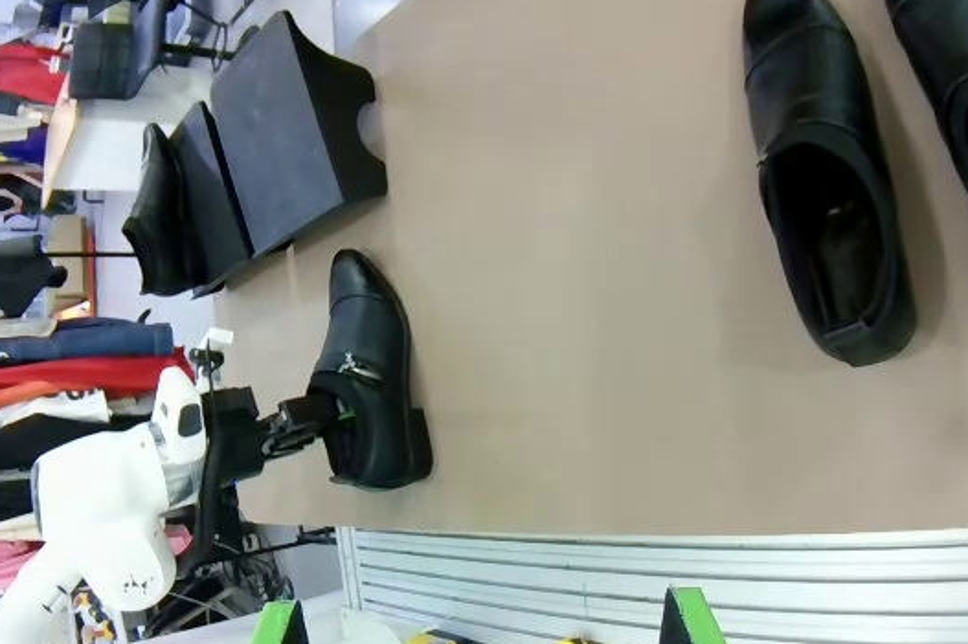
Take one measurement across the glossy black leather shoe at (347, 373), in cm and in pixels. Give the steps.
Real size ≈ 10.2 cm
Edges: (311, 380), (408, 362)
Size in pixels = sqrt((408 - 311)^2 + (380 - 362)^2) = 99 px
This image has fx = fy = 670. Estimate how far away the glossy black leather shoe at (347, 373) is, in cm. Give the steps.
Distance = focal length * real size / size in pixels = 670 * 10.2 / 99 = 69.0 cm
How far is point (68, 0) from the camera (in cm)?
357.1
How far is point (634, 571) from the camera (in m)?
0.69
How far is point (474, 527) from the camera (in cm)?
65.9
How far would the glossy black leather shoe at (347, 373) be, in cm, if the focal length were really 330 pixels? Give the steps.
Distance = focal length * real size / size in pixels = 330 * 10.2 / 99 = 34.0 cm
